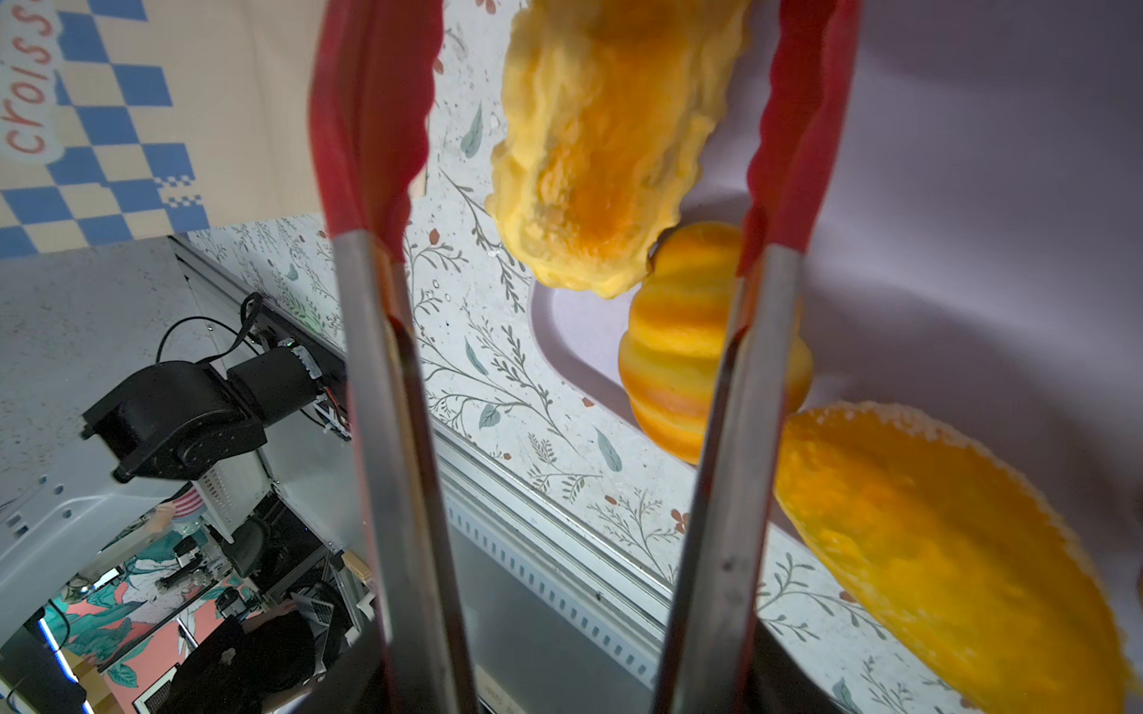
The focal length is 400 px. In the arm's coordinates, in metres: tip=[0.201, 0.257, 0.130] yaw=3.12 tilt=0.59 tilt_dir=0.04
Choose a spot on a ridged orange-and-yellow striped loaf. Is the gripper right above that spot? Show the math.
Ridged orange-and-yellow striped loaf: at (680, 346)
Going straight down, the gripper lands at: (664, 422)
Gap right in the image ≈ -0.001 m
Gap up in the image ≈ 0.026 m
Image right, in the arm's axes = (cos(yaw), sin(yaw)) = (cos(3.12), sin(3.12)) = (-1.000, 0.022)
Image up, in the arm's axes = (-sin(yaw), cos(yaw)) = (-0.022, -1.000)
Move = gap right × image right + gap up × image up = -0.001 × (-1.000, 0.022) + 0.026 × (-0.022, -1.000) = (0.000, -0.026) m
Target = tip + move = (0.201, 0.257) + (0.000, -0.026) = (0.201, 0.231) m
Length of the move = √(0.000² + (-0.026)²) = 0.026 m
Lined up (within 0.02 m)? 0.026 ≥ 0.02, so no
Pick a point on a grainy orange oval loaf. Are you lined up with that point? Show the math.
Grainy orange oval loaf: at (928, 557)
Going straight down, the gripper lands at: (664, 422)
Gap right in the image ≈ 0.075 m
Gap up in the image ≈ -0.005 m
Image right, in the arm's axes = (cos(yaw), sin(yaw)) = (cos(3.12), sin(3.12)) = (-1.000, 0.022)
Image up, in the arm's axes = (-sin(yaw), cos(yaw)) = (-0.022, -1.000)
Move = gap right × image right + gap up × image up = 0.075 × (-1.000, 0.022) + (-0.005) × (-0.022, -1.000) = (-0.075, 0.007) m
Target = tip + move = (0.201, 0.257) + (-0.075, 0.007) = (0.126, 0.264) m
Length of the move = √((-0.075)² + 0.007²) = 0.075 m
Lined up (within 0.02 m)? 0.075 ≥ 0.02, so no
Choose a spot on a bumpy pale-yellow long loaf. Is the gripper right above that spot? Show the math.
Bumpy pale-yellow long loaf: at (599, 141)
Going straight down, the gripper lands at: (664, 422)
Gap right in the image ≈ -0.032 m
Gap up in the image ≈ 0.083 m
Image right, in the arm's axes = (cos(yaw), sin(yaw)) = (cos(3.12), sin(3.12)) = (-1.000, 0.022)
Image up, in the arm's axes = (-sin(yaw), cos(yaw)) = (-0.022, -1.000)
Move = gap right × image right + gap up × image up = -0.032 × (-1.000, 0.022) + 0.083 × (-0.022, -1.000) = (0.030, -0.084) m
Target = tip + move = (0.201, 0.257) + (0.030, -0.084) = (0.231, 0.173) m
Length of the move = √(0.030² + (-0.084)²) = 0.089 m
Lined up (within 0.02 m)? 0.089 ≥ 0.02, so no
